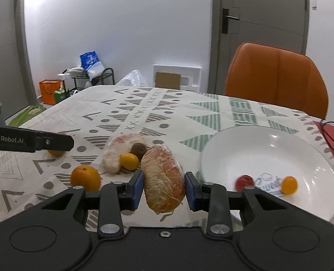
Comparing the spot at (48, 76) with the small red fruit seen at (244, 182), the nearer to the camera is the small red fruit seen at (244, 182).
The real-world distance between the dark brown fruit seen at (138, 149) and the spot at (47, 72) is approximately 268.3 centimeters.
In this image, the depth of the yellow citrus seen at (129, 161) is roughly 25.9 centimeters.
